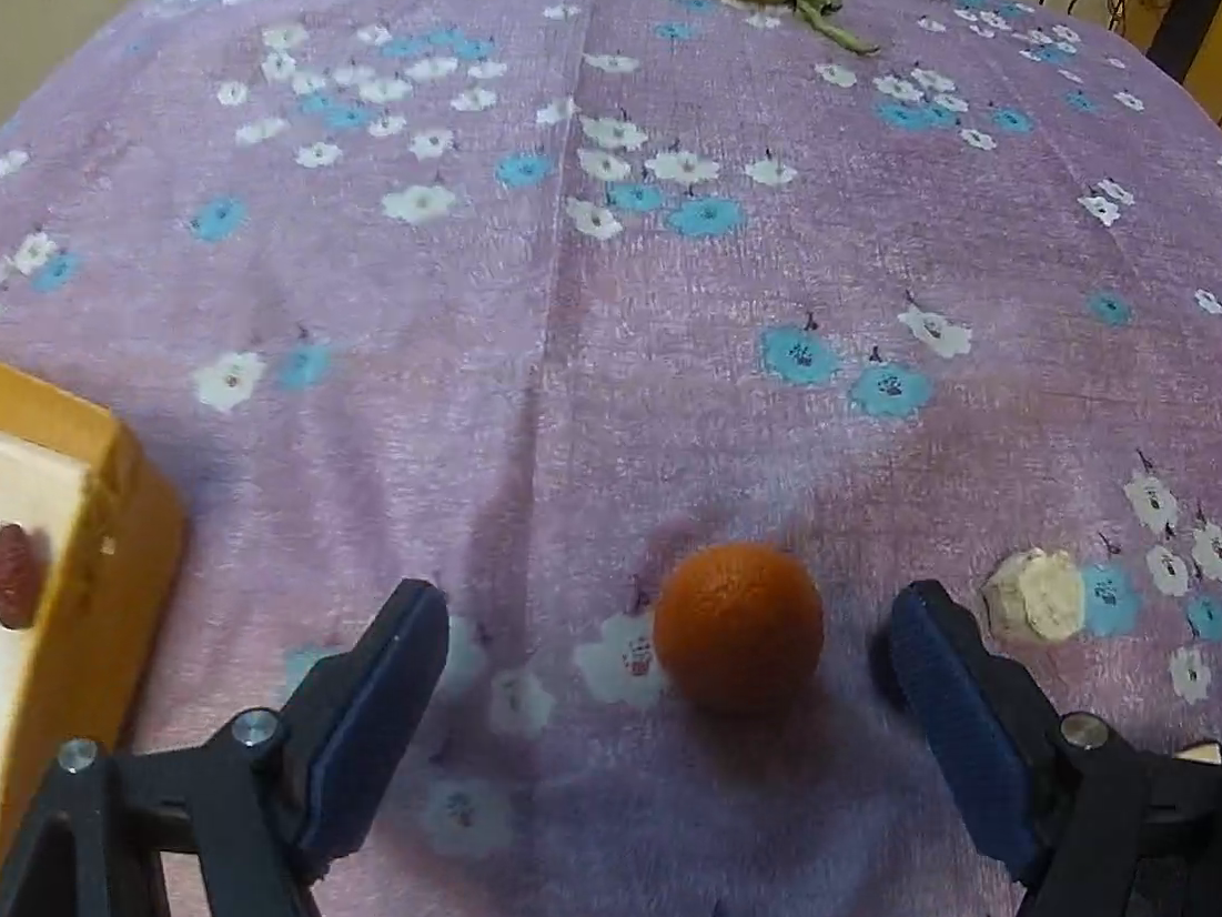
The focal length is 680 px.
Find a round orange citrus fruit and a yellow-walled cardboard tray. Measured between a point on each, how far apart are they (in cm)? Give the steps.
Round orange citrus fruit: pixel (739, 625), depth ≈ 12.0 cm
Yellow-walled cardboard tray: pixel (123, 517), depth ≈ 11.7 cm
Difference in the image plane ≈ 13.6 cm
Depth difference = 12.0 - 11.7 = 0.3 cm
Distance = √(difference in the image plane² + depth difference²) = √(13.6² + 0.3²) = 13.6 cm
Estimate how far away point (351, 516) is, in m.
0.15
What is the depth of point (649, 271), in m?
0.21
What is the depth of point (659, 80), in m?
0.29
